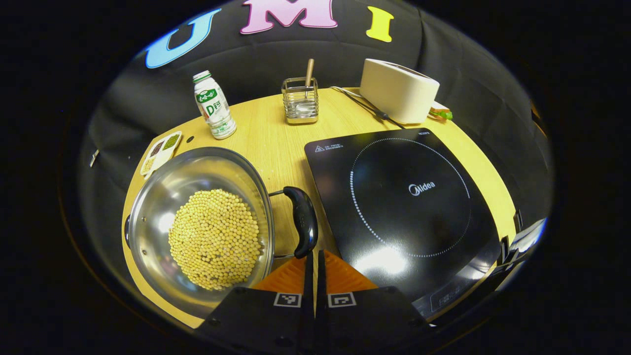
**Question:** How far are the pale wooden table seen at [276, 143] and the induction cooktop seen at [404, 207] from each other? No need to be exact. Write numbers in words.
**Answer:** twenty-seven centimetres

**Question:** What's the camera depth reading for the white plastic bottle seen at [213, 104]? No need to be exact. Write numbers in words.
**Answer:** twenty-five centimetres

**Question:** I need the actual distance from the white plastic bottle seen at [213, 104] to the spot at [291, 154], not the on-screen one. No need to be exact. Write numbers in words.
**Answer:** twenty-two centimetres

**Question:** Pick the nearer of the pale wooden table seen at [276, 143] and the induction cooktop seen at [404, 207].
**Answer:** the induction cooktop

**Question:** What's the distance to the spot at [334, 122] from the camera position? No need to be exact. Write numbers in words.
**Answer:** thirty-five centimetres

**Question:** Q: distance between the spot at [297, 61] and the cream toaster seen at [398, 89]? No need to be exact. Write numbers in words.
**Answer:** forty-two centimetres

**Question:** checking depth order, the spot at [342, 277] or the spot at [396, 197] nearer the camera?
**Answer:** the spot at [342, 277]

